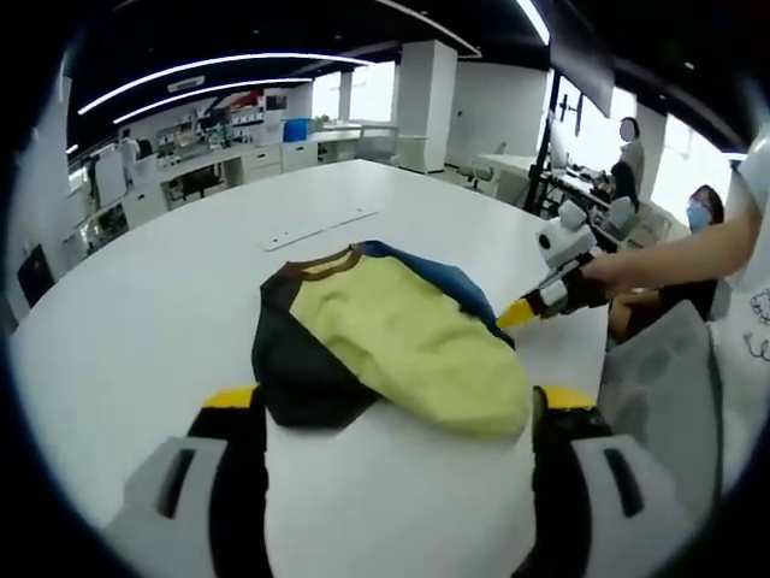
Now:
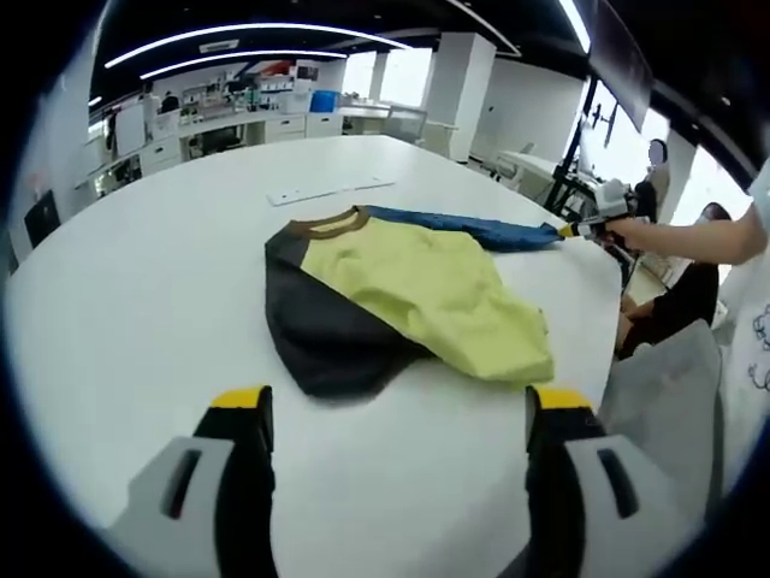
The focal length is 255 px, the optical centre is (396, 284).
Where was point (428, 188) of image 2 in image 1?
[411, 212]
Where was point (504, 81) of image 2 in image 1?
[470, 83]
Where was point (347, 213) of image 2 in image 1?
[341, 253]
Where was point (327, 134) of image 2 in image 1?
[305, 165]
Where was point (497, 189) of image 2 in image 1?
[478, 202]
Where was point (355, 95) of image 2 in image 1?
[325, 118]
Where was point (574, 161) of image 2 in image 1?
[548, 156]
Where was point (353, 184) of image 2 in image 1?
[338, 219]
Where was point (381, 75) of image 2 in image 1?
[348, 94]
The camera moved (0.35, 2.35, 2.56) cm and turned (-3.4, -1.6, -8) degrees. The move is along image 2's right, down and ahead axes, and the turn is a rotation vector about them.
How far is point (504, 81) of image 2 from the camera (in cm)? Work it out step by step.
Same point in image 1: (470, 83)
Lens distortion: too large to triangulate
Depth by eye ≈ 355.6 cm
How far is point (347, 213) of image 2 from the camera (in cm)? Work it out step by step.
Same point in image 1: (341, 253)
Lens distortion: small
Corrected for the turn = (341, 253) rotated by (3.4, 1.6, 8) degrees = (354, 231)
Parallax in y = 231 − 213 = 18 px
Pixels from centre = 231 − 284 = -53 px
Depth = (focal length × move down − pixels from centre × move ahead) / parallax = (255 × 2.35 − (-53) × 2.56) / 18 = (599.25 − (-135.68)) / 18 = 734.93 / 18 = 40.8 cm
